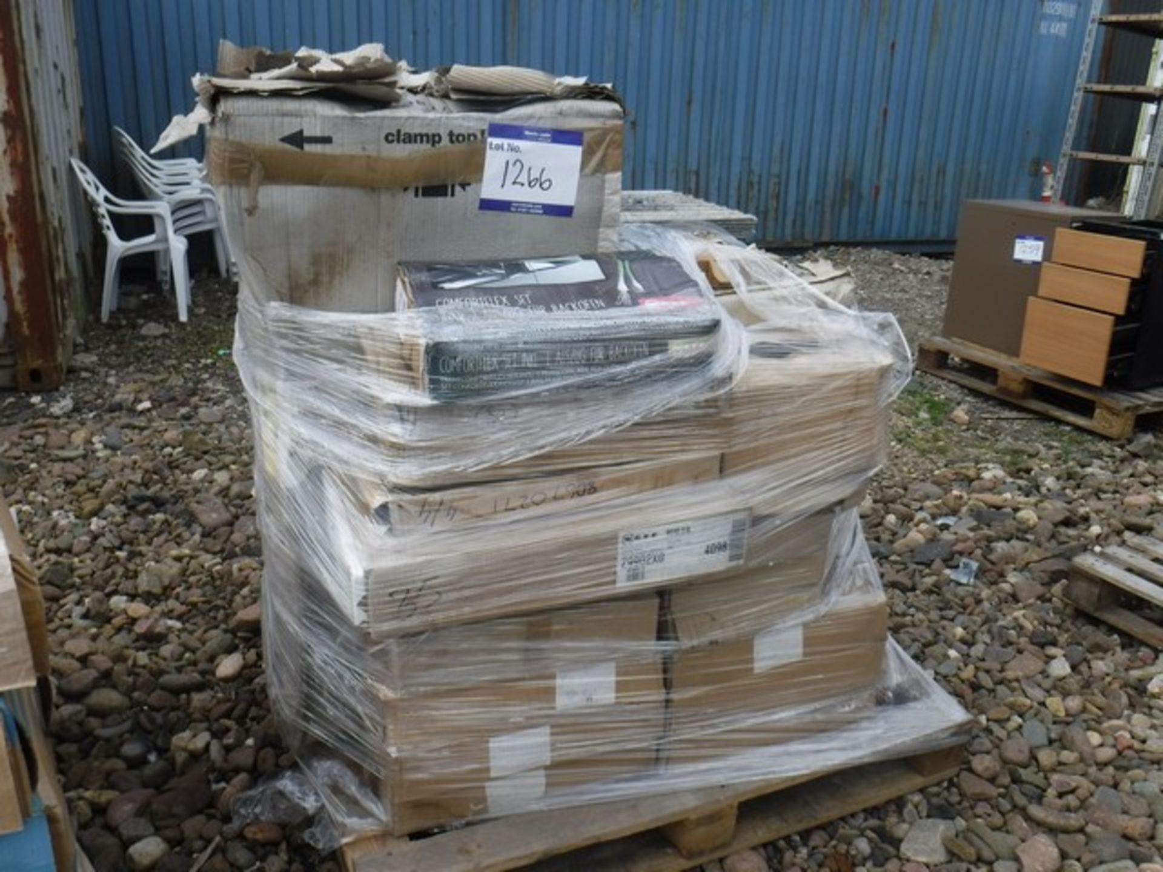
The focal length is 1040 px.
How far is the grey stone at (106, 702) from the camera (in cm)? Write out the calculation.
Edge pixels: (85, 708), (126, 696)
Real size ≈ 10.7 cm
Size in the image = √((126 − 85)² + (708 − 696)²) = 43 px
Depth = focal length × real size / size in the image = 1040 × 10.7 / 43 = 258.8 cm
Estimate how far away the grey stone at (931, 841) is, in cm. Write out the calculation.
Edge pixels: (905, 835), (954, 835)
Real size ≈ 10.9 cm
Size in the image = 954 − 905 = 49 px
Depth = focal length × real size / size in the image = 1040 × 10.9 / 49 = 231.3 cm
